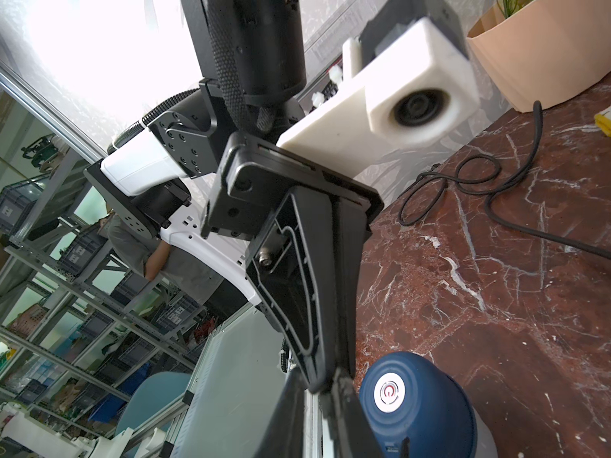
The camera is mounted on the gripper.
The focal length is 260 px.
From where the picture was taken, point [411, 397] is about 199mm away.
The camera sees point [389, 307] at a depth of 438mm.
The distance between the lens and point [423, 287] is 410mm.
